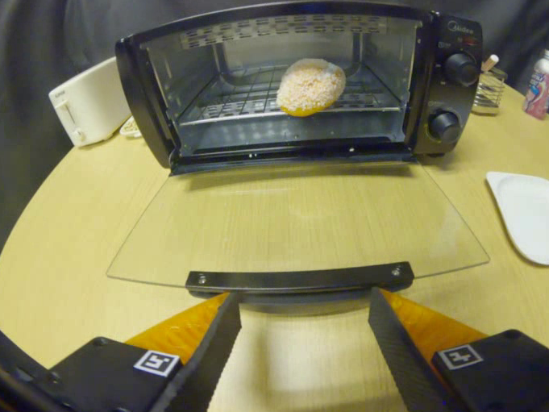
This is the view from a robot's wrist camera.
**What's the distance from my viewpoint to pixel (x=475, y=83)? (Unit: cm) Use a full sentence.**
Looking through the camera, pixel (x=475, y=83) is about 17.3 cm away.

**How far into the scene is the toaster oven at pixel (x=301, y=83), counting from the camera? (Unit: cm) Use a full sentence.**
Looking through the camera, the toaster oven at pixel (x=301, y=83) is about 20.8 cm away.

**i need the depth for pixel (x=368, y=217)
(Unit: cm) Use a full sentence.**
The distance from the camera to pixel (x=368, y=217) is 23.5 cm.

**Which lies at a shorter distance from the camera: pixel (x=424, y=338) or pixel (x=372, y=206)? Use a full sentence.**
Looking at pixel (x=424, y=338) and pixel (x=372, y=206), the camera sits closer to pixel (x=424, y=338).

